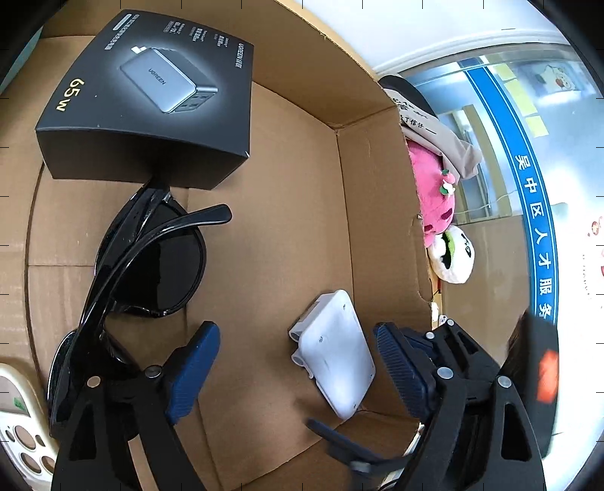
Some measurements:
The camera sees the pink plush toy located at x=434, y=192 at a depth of 0.351 m.
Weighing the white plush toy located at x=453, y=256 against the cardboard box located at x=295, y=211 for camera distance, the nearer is the cardboard box.
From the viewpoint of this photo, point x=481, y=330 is 0.574 m away.
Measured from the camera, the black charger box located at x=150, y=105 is 0.064 m away.
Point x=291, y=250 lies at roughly 0.177 m from the camera.
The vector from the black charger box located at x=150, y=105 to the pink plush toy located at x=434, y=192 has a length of 0.420 m.
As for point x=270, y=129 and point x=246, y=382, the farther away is point x=270, y=129.
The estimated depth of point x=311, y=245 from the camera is 0.194 m.
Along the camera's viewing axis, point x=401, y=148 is 0.203 m out.
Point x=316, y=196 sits 0.208 m from the camera.
